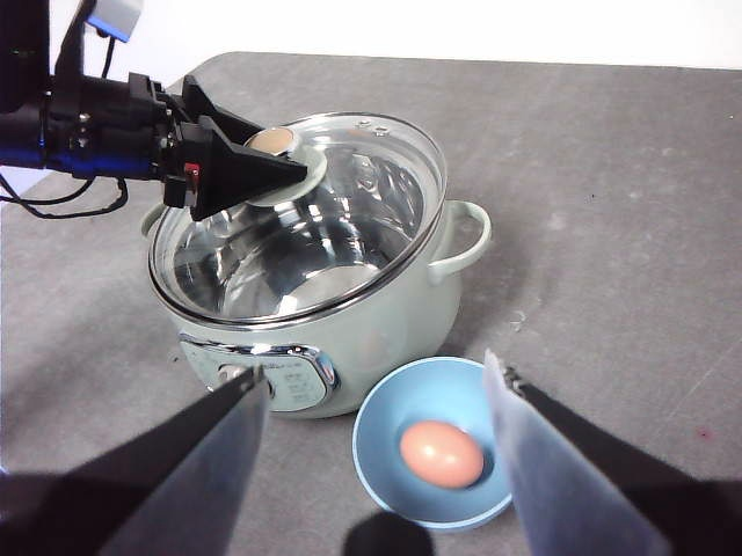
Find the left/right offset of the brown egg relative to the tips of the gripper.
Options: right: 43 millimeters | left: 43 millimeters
right: 43 millimeters
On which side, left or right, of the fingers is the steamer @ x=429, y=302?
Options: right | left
right
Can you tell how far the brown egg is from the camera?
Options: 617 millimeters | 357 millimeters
357 millimeters
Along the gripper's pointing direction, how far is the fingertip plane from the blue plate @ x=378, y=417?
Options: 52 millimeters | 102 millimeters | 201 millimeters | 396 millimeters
201 millimeters
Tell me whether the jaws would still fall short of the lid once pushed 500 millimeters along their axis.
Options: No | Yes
No
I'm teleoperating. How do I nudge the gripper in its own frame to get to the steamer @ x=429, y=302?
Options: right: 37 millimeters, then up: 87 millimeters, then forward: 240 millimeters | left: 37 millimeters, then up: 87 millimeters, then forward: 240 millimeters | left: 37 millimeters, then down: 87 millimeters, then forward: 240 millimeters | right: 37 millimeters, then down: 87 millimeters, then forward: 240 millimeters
right: 37 millimeters, then down: 87 millimeters, then forward: 240 millimeters
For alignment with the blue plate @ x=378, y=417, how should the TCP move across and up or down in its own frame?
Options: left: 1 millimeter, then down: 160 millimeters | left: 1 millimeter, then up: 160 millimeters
left: 1 millimeter, then down: 160 millimeters
